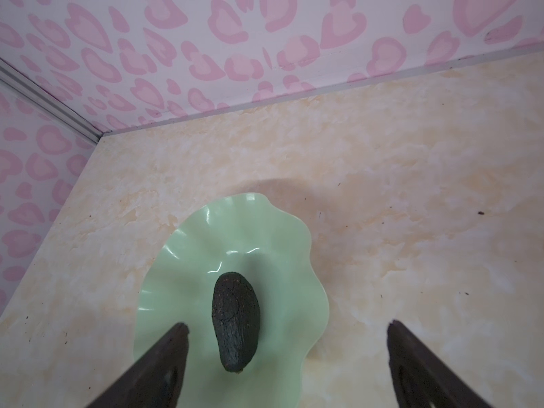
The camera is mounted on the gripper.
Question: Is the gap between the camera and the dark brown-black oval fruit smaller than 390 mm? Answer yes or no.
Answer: Yes.

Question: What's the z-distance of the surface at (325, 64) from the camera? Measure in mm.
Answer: 386

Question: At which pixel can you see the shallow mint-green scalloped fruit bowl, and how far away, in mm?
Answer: (229, 226), 305 mm

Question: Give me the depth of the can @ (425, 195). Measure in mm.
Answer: No can in view.

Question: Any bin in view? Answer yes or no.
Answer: No.

